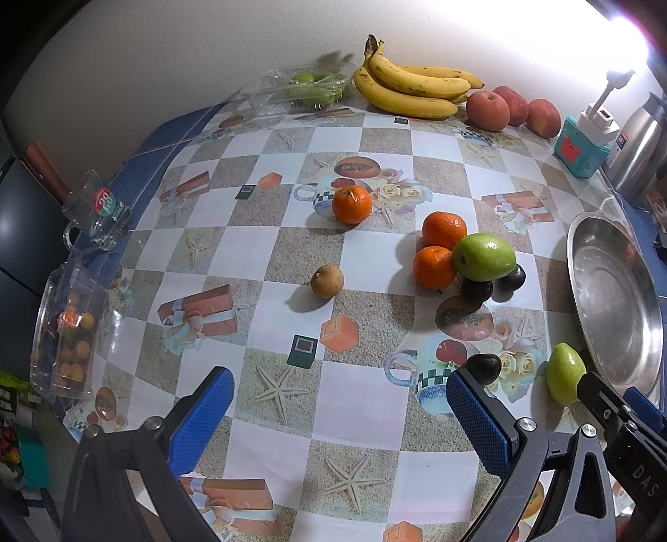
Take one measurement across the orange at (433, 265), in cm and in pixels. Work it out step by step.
Physical size ~ 3.4 cm
Endpoints: (428, 246), (439, 289)
Size in pixels = sqrt((439 - 428)**2 + (289 - 246)**2) = 44 px
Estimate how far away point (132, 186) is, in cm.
34.2
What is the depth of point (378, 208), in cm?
24.5
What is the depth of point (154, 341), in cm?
21.1
